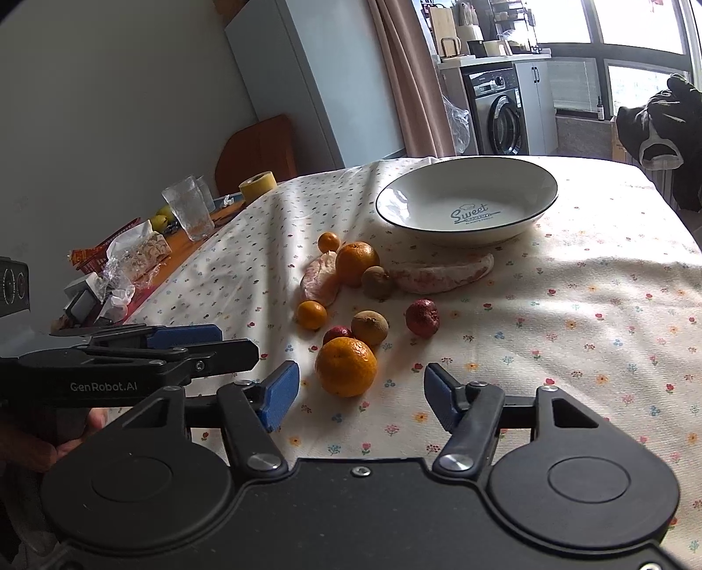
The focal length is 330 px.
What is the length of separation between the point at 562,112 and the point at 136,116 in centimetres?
289.4

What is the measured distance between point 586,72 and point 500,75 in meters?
1.070

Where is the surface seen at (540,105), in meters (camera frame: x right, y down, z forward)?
(1.323, -1.353, 1.861)

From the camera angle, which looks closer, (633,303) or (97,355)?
(97,355)

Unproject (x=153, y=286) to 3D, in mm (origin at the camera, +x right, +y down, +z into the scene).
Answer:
(-359, -5, 485)

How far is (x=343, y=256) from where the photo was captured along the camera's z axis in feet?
0.975

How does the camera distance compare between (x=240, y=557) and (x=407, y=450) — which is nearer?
(x=240, y=557)

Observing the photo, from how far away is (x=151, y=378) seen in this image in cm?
11.9

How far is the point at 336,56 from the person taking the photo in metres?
0.944

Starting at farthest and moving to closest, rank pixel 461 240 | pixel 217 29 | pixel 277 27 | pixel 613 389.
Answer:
1. pixel 217 29
2. pixel 277 27
3. pixel 461 240
4. pixel 613 389

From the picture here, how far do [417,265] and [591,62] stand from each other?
2769mm

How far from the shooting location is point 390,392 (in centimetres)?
20.4

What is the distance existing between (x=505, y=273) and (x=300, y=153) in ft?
3.822

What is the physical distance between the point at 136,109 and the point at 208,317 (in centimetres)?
124.2

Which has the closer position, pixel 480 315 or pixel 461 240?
pixel 480 315

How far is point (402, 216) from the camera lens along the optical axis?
0.355 meters

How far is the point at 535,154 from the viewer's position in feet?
6.415

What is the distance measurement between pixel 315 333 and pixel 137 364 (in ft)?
0.544

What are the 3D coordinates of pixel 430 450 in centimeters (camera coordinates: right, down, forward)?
(3.8, 9.0, 16.3)

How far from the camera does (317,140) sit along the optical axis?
1109mm

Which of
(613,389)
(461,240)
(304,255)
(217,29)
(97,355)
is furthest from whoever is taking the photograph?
(217,29)

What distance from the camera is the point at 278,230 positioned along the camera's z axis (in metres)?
0.468

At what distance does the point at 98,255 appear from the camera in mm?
610
